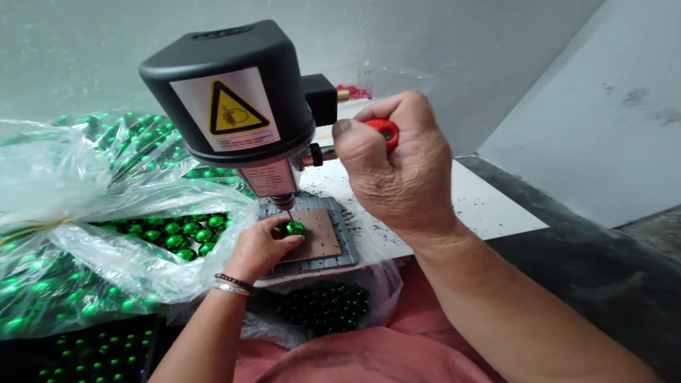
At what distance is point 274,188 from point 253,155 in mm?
78

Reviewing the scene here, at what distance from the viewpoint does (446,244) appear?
148 mm

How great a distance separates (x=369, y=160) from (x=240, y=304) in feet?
0.798

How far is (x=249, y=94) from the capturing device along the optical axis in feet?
0.321

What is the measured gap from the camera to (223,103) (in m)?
0.089

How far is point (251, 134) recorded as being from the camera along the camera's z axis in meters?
0.106

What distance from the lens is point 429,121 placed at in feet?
0.406

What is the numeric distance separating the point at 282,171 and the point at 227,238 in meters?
0.217

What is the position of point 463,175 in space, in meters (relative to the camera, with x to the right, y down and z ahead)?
(0.250, -0.044, 0.499)

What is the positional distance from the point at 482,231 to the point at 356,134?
38.6 cm

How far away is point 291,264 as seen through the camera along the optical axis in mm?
309

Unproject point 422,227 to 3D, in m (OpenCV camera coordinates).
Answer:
(0.049, 0.030, 0.142)

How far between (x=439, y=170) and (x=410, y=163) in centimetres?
1.6

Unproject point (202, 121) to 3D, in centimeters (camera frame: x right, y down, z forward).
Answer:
(-6.8, -4.6, 9.4)

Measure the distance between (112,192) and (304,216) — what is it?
0.330 metres

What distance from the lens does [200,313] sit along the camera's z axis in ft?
0.628

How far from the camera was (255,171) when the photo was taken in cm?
16.2

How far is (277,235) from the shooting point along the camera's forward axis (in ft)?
1.038
